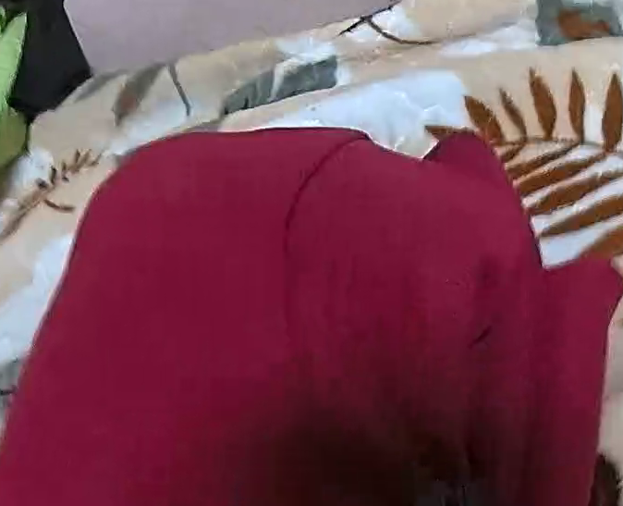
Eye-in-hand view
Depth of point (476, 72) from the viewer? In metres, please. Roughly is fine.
0.27

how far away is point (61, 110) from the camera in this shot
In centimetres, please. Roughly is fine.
48

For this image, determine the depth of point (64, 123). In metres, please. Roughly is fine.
0.48

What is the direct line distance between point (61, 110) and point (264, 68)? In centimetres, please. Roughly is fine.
21

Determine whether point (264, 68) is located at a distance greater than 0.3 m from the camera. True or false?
True.

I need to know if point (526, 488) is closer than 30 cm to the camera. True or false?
True.

